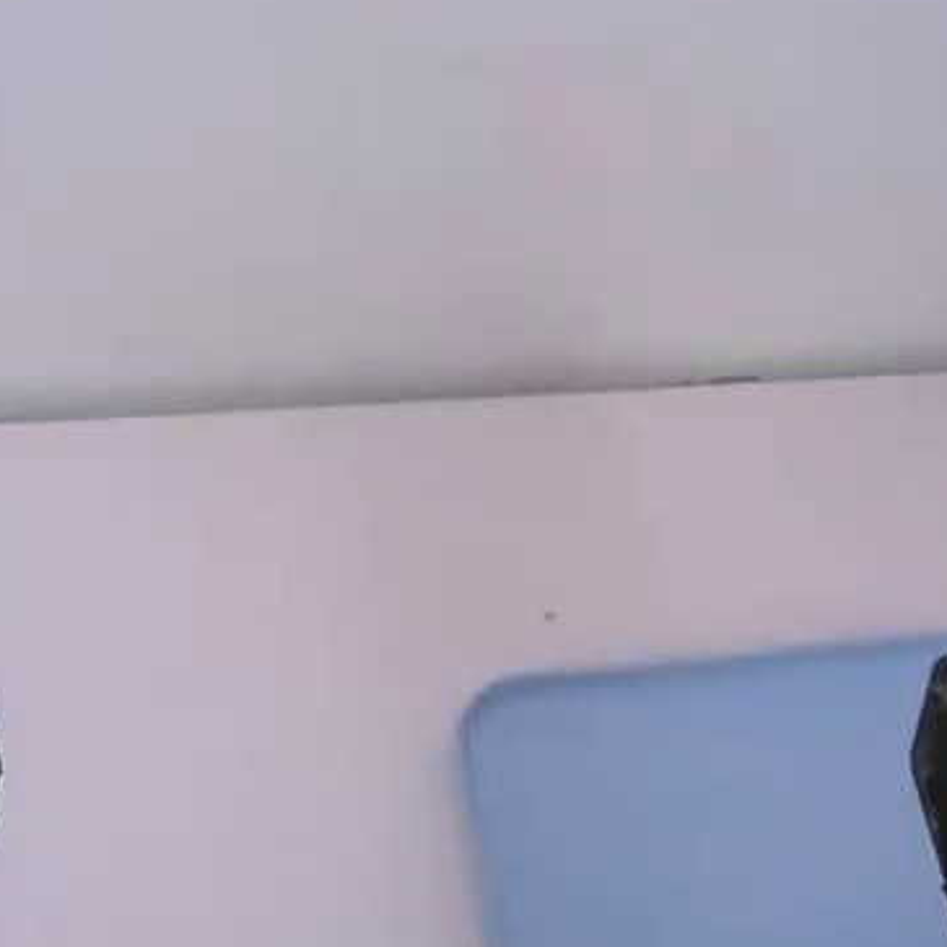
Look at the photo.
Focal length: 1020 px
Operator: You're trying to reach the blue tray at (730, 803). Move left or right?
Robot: The blue tray at (730, 803) lies to the gripper's right.
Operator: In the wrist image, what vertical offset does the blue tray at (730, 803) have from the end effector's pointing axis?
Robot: In the gripper frame, the vertical correction needed to align with the blue tray at (730, 803) is 27.3cm down.
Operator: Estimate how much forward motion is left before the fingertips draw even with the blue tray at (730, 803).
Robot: Measured along the approach axis, the fingertips are short of the blue tray at (730, 803) by 21.9cm.
